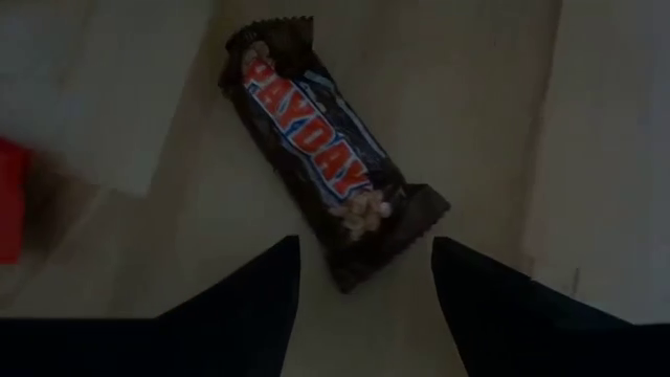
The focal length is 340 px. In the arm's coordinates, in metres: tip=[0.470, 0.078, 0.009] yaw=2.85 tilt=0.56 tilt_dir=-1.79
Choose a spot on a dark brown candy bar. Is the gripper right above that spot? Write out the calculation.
Dark brown candy bar: at (369, 211)
Spot straight below the gripper: (371, 248)
Gap right in the image ≈ -0.002 m
Gap up in the image ≈ 0.012 m
Image right, in the arm's axes = (cos(yaw), sin(yaw)) = (cos(2.85), sin(2.85)) = (-0.958, 0.287)
Image up, in the arm's axes = (-sin(yaw), cos(yaw)) = (-0.287, -0.958)
Move = gap right * image right + gap up * image up = -0.002 * (-0.958, 0.287) + 0.012 * (-0.287, -0.958) = (-0.002, -0.012) m
New position = tip + move = (0.470, 0.078) + (-0.002, -0.012) = (0.468, 0.066) m
Distance to move = sqrt((-0.002)^2 + (-0.012)^2) = 0.012 m
Lined up (within 0.02 m)? 0.012 < 0.02, so yes
